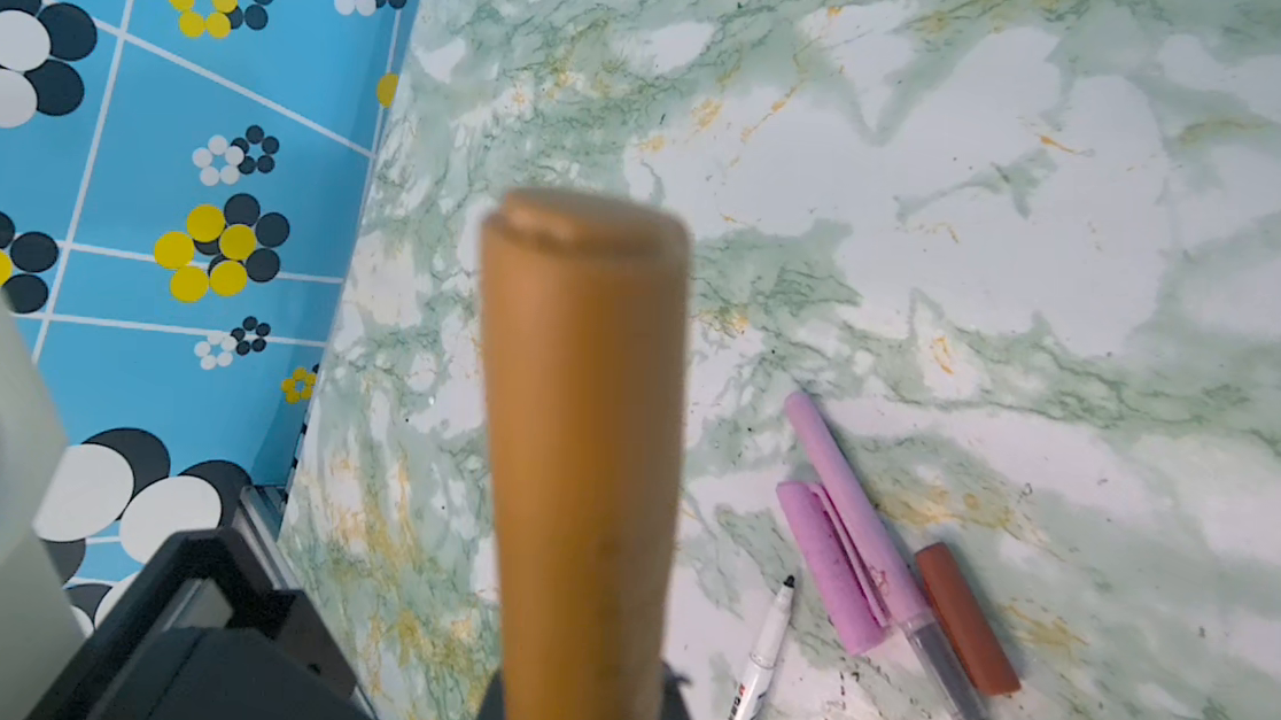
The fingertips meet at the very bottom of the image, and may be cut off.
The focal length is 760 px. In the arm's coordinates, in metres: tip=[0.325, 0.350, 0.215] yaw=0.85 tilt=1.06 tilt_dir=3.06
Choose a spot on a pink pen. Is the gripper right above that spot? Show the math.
Pink pen: pixel (852, 504)
Spot straight below the gripper: (1053, 599)
Offset right in the picture ≈ -0.055 m
Offset up in the picture ≈ 0.026 m
Picture right, in the arm's axes = (cos(yaw), sin(yaw)) = (cos(0.85), sin(0.85)) = (0.660, 0.751)
Picture up, in the arm's axes = (-sin(yaw), cos(yaw)) = (-0.751, 0.660)
Move = offset right · picture right + offset up · picture up = -0.055 · (0.660, 0.751) + 0.026 · (-0.751, 0.660) = (-0.056, -0.024) m
New position = tip + move = (0.325, 0.350) + (-0.056, -0.024) = (0.269, 0.326) m
Length of the move = √((-0.056)² + (-0.024)²) = 0.061 m
Lined up (within 0.02 m)? 0.061 ≥ 0.02, so no
